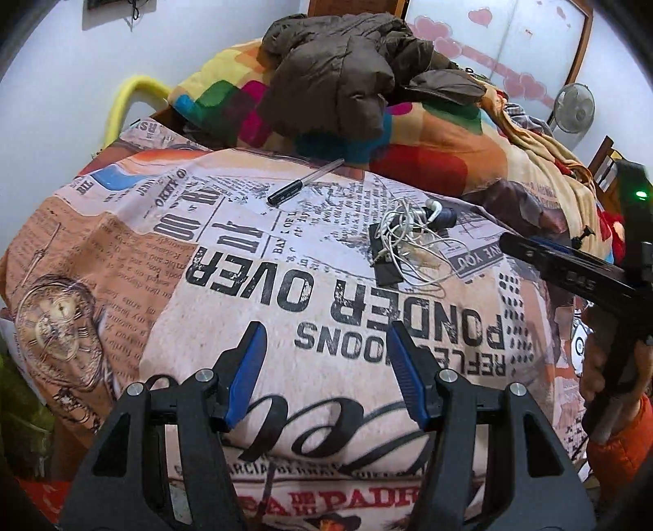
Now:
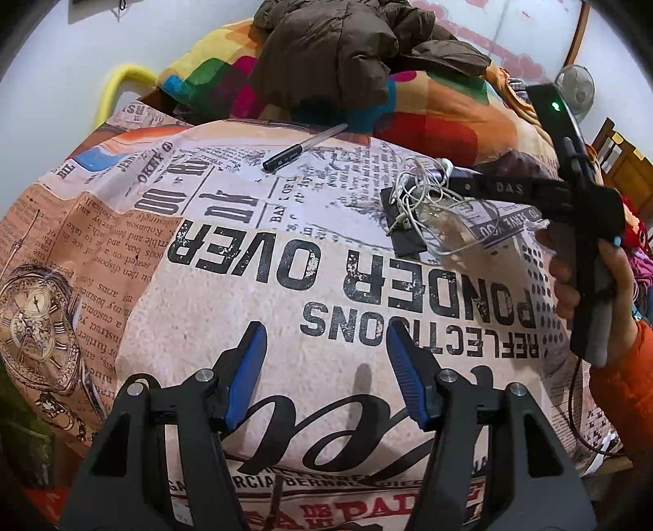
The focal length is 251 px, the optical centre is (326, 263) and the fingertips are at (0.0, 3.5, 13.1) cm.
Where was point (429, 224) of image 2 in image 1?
[409, 257]
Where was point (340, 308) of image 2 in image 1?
[327, 328]
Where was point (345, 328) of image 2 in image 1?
[330, 343]
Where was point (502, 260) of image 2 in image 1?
[476, 288]
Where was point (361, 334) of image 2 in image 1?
[343, 349]
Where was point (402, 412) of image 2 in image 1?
[375, 413]
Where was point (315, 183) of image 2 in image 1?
[312, 218]
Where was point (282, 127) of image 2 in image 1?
[285, 160]
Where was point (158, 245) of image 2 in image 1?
[177, 267]
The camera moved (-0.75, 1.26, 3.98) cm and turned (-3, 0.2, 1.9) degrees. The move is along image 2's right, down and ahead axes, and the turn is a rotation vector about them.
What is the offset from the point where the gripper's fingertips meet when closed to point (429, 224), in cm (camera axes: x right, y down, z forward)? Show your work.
Same point in image 1: (409, 257)
Lens distortion: too large to triangulate
Depth ≈ 21.4 cm
Right of the camera ≈ 9.4 cm
Down from the camera ≈ -3.6 cm
From the fingertips = (right, down, depth) − fingertips = (9.4, -3.6, 21.4) − (0.0, 3.5, 13.1) = (9.4, -7.1, 8.3) cm
Between the fingers? no
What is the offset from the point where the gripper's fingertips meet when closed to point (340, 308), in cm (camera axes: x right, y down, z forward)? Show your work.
Same point in image 1: (327, 328)
Lens distortion: small
Corrected for the turn = (327, 328) rotated by (3, -0.2, -1.9) degrees = (328, 314)
Shift in x = 328 − 340 = -12 px
Pixels from centre = 328 − 326 = 2 px
Depth = (focal length × move right − pixels from centre × move ahead) / shift = (251 × (-0.75) − 2 × 3.98) / (-12) = (-188.25 − 7.96) / (-12) = -196.21 / (-12) = 16.4 cm
Right of the camera = (x − centre x) × depth / focal length = (340 − 326) × 16.4 / 251 = 0.9 cm
Down from the camera = (y − centre y) × depth / focal length = (308 − 263) × 16.4 / 251 = 2.9 cm
From the fingertips = (right, down, depth) − fingertips = (0.9, 2.9, 16.4) − (0.0, 3.5, 13.1) = (0.9, -0.6, 3.3) cm
Between the fingers? no
